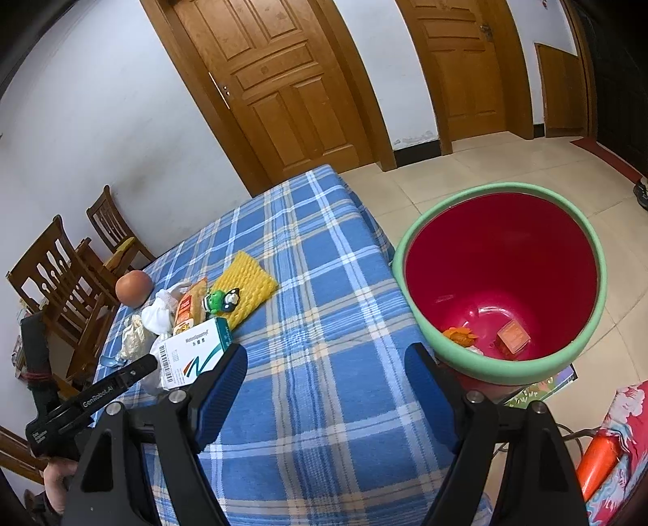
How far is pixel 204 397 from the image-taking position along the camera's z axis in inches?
2.85

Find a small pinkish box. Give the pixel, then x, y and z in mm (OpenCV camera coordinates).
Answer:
(513, 338), at (302, 92, 306)

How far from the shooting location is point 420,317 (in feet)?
0.644

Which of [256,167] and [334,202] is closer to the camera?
[334,202]

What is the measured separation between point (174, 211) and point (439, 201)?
1723mm

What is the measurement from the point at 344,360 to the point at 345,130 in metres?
1.712

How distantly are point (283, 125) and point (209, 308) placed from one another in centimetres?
161.9

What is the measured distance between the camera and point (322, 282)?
231mm

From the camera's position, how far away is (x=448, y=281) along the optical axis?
36.1 cm

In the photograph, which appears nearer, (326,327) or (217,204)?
(326,327)

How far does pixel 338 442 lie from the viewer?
0.132 meters

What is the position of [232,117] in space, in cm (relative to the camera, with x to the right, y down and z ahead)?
(-61.7, -108.9, 130.7)

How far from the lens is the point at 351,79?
112.3 cm

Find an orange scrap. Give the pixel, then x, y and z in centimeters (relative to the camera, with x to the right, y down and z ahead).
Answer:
(460, 336), at (22.0, 9.0, 35.6)

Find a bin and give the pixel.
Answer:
(567, 352)

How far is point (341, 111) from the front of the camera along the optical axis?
54.15 inches

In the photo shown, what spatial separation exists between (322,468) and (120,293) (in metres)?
0.434

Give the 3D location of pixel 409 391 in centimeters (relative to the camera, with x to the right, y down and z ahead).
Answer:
(5.3, 6.9, 13.9)

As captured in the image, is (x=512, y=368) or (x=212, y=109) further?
(x=212, y=109)

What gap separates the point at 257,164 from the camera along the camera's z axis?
156.8 cm
